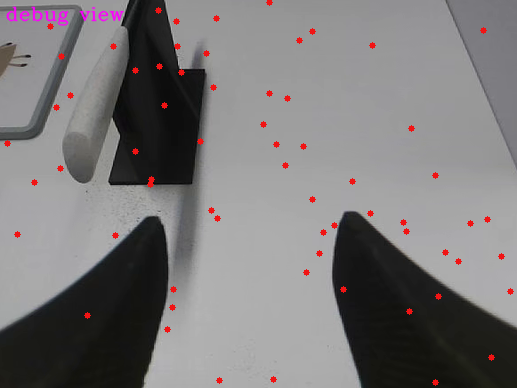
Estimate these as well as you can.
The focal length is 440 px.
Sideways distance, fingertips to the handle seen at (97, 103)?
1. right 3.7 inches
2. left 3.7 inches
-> 2.
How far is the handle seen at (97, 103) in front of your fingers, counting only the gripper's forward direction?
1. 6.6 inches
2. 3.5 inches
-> 1.
